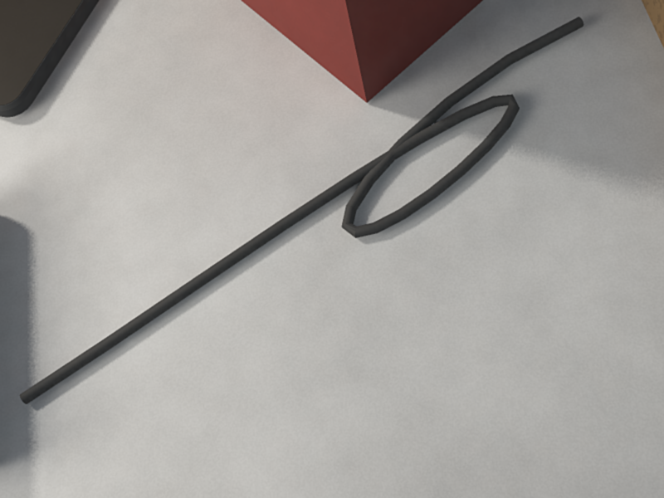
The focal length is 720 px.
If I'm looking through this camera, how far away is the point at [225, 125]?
~29.9 cm
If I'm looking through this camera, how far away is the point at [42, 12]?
~33.0 cm
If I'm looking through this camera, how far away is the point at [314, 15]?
~26.7 cm
